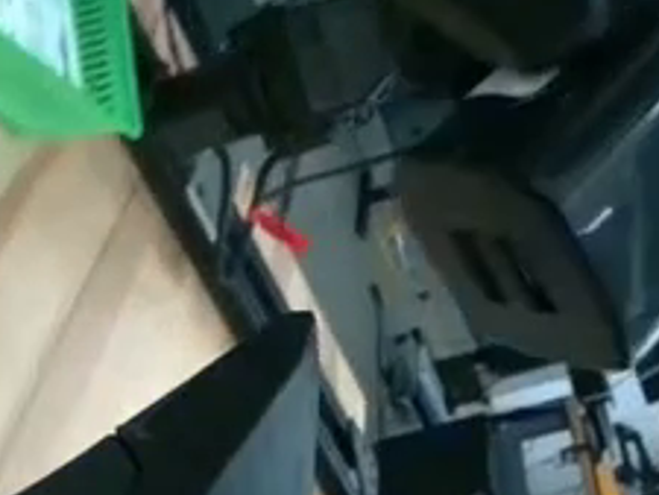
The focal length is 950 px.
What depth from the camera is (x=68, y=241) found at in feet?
1.716

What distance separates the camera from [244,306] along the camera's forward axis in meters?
0.696

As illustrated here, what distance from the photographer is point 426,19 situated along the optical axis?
142mm

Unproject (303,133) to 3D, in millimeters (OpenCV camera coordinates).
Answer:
(-15, -70, 586)

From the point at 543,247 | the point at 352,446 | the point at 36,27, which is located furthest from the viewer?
the point at 352,446

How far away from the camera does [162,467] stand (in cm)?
7.1

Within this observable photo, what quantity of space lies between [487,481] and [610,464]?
76.1 cm

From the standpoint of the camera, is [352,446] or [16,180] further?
[352,446]

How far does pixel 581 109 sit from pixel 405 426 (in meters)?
4.282

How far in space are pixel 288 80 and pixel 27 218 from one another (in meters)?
0.176

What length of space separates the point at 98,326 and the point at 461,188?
439mm

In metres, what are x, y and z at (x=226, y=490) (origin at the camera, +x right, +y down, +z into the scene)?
(-0.007, 0.018, 0.071)

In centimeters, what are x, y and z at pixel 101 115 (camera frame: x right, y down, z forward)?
(-11.2, -6.6, 48.1)

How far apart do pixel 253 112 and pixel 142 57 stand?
8.8 centimetres

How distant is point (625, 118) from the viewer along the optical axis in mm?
105

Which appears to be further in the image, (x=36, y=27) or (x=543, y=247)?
(x=36, y=27)

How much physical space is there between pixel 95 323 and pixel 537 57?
0.434 m

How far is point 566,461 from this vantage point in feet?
13.320

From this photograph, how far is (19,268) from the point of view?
1.554 ft

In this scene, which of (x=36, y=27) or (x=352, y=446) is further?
(x=352, y=446)

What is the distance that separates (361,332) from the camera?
4205mm

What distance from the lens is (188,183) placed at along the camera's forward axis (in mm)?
639

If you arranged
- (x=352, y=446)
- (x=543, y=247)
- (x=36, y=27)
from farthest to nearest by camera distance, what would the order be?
(x=352, y=446), (x=36, y=27), (x=543, y=247)
